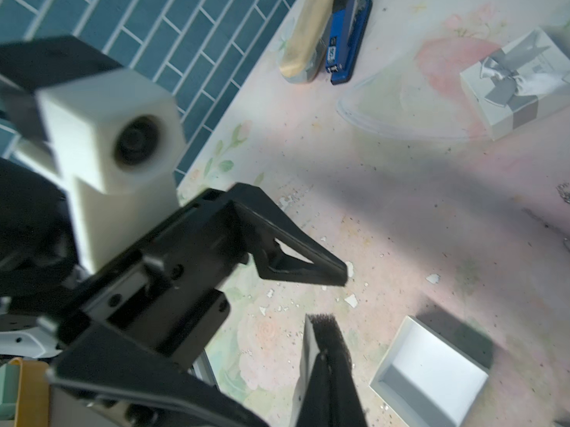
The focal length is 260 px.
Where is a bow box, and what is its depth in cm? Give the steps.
Pixel: (524, 82)
Endpoints: (503, 46), (543, 117)
Apparent size = sqrt((543 - 503)^2 + (117 - 46)^2) = 81 px
Actual size ≈ 7.8 cm
Distance = focal length * actual size / apparent size = 260 * 7.8 / 81 = 25.0 cm
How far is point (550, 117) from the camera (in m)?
0.260
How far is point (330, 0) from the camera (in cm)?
43.4
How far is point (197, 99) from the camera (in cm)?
61.8
